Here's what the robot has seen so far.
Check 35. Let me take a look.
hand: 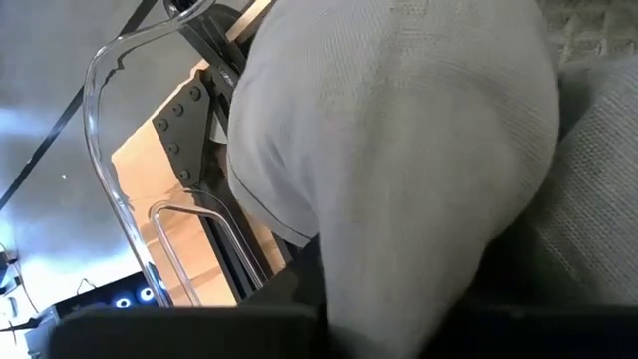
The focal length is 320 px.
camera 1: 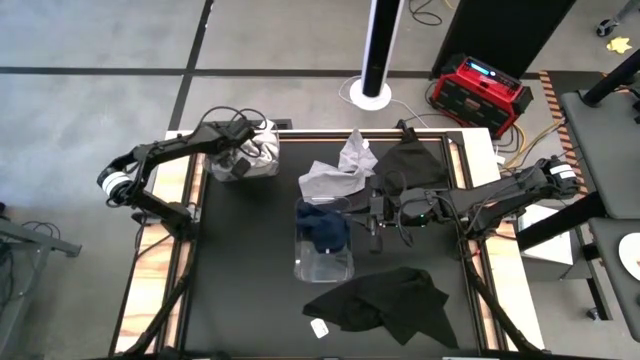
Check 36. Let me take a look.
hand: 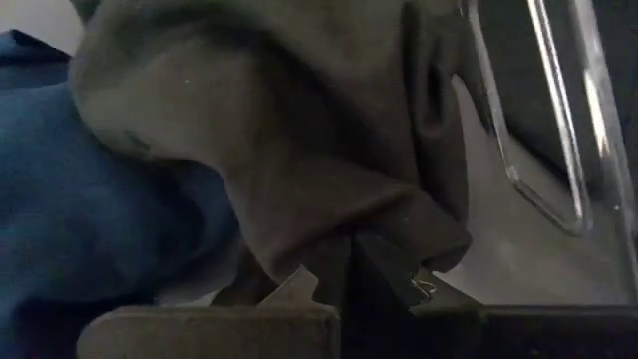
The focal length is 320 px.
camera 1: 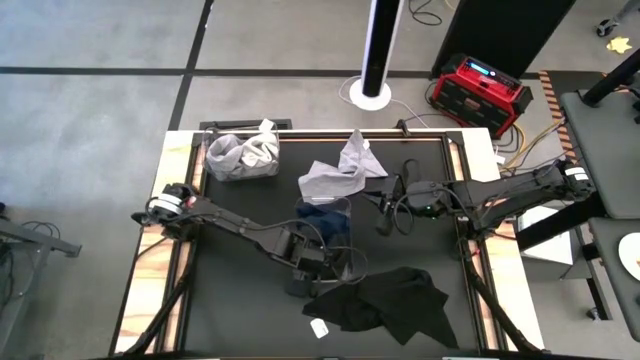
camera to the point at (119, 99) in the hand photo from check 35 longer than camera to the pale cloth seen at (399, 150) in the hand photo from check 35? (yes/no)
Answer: Yes
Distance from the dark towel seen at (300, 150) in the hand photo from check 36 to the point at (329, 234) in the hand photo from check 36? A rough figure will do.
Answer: 28 mm
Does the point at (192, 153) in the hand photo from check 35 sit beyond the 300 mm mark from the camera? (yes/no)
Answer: No
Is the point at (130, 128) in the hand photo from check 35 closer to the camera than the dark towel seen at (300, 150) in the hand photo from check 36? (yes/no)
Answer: No
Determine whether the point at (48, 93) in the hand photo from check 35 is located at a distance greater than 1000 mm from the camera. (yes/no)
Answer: Yes
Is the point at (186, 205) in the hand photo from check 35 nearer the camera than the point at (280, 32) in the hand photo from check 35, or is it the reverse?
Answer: The point at (280, 32) in the hand photo from check 35
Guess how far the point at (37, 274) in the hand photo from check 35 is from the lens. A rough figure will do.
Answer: 2510 mm
